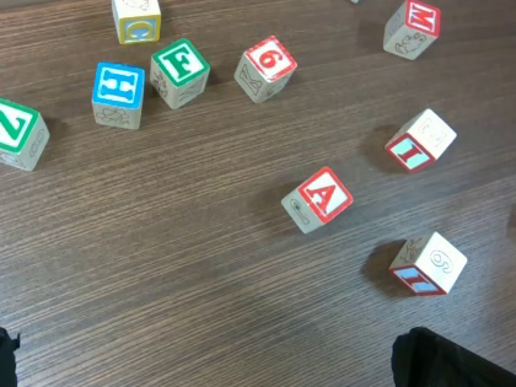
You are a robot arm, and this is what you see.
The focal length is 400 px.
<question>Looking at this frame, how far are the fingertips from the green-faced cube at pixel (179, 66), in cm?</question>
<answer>The fingertips are 21.5 centimetres from the green-faced cube at pixel (179, 66).</answer>
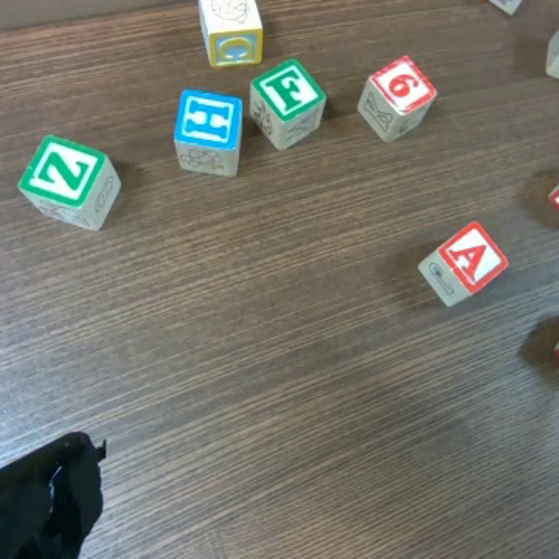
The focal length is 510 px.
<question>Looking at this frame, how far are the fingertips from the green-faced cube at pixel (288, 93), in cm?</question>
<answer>The fingertips are 21.0 centimetres from the green-faced cube at pixel (288, 93).</answer>
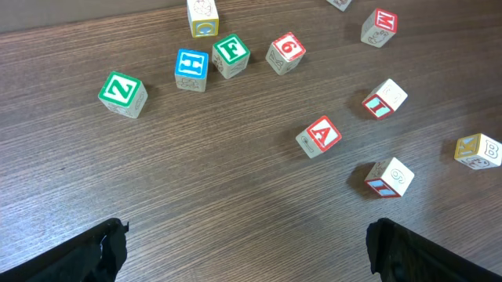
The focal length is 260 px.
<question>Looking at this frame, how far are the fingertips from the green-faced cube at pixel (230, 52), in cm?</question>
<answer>The fingertips are 21.5 centimetres from the green-faced cube at pixel (230, 52).</answer>
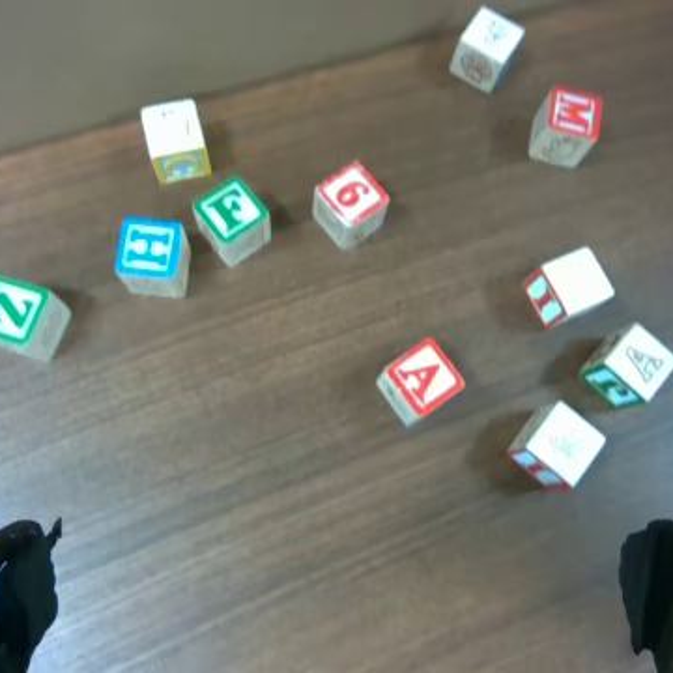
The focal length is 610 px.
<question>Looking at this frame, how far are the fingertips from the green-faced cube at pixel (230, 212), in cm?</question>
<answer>The fingertips are 24.6 centimetres from the green-faced cube at pixel (230, 212).</answer>
